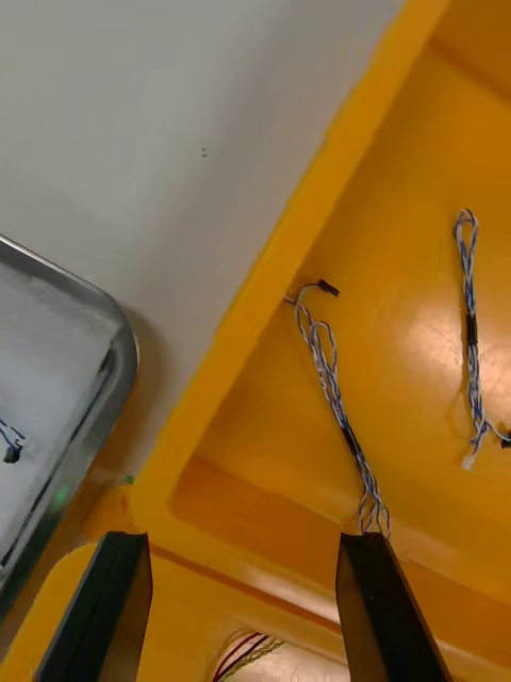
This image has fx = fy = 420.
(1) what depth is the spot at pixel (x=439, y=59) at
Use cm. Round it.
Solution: 23 cm
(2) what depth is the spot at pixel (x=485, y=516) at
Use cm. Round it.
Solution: 27 cm
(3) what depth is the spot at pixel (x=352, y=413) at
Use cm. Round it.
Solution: 25 cm
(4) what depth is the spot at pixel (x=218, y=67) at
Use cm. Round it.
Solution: 22 cm
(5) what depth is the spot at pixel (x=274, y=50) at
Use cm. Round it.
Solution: 22 cm
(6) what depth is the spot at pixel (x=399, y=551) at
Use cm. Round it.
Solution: 27 cm
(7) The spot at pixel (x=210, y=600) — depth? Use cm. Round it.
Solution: 19 cm
